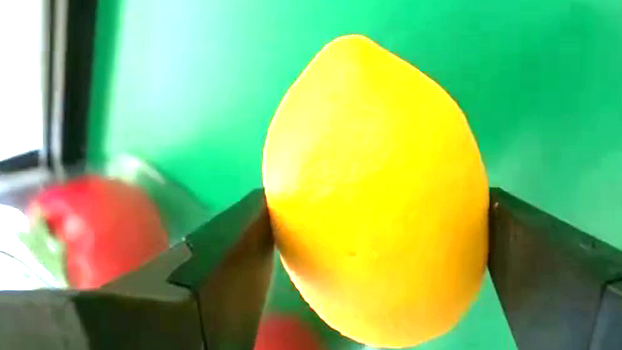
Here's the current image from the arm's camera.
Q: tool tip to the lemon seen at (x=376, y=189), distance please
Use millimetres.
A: 28 mm.
